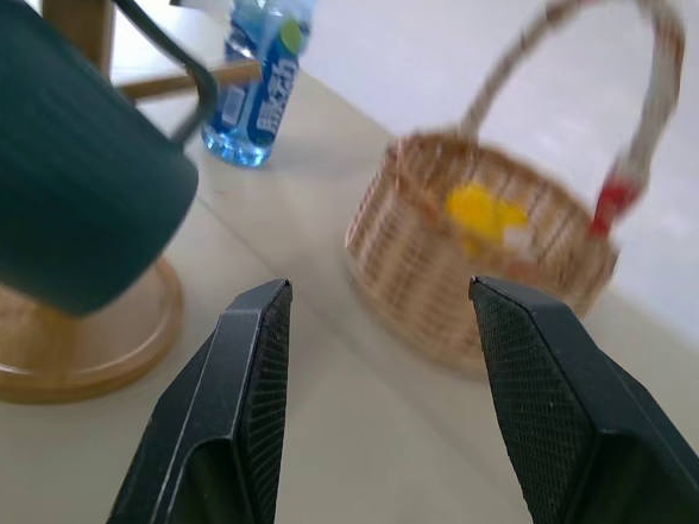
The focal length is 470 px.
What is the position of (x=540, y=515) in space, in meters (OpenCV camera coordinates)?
(0.029, 0.038, 0.070)

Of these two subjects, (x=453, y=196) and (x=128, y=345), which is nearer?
(x=128, y=345)

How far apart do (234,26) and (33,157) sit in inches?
11.65

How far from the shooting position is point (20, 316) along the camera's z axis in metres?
0.240

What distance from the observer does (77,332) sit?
24.5 centimetres

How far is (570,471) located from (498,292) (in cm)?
3.4

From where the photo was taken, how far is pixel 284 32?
38.9 cm

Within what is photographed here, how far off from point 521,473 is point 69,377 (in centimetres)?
22.3

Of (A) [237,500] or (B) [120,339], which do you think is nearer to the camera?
(A) [237,500]

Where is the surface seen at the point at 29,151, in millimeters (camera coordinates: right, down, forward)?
(-96, -33, 137)

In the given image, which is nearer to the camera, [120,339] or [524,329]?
[524,329]

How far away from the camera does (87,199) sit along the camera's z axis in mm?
153

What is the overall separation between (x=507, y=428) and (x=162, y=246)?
0.481 ft

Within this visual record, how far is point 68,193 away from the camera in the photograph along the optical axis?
14.8cm

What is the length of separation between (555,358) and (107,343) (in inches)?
9.50

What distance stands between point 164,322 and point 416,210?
0.562 ft

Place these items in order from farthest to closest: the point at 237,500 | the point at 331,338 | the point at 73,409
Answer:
1. the point at 331,338
2. the point at 73,409
3. the point at 237,500

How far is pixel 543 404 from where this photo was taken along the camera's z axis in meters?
0.068

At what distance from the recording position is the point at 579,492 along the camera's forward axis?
0.203 ft

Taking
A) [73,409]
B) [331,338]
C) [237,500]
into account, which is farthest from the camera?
[331,338]

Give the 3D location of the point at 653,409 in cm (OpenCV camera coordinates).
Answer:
(3.9, 1.9, 6.0)

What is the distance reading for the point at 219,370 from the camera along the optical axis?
6.6cm

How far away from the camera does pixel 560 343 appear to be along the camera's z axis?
2.73 inches
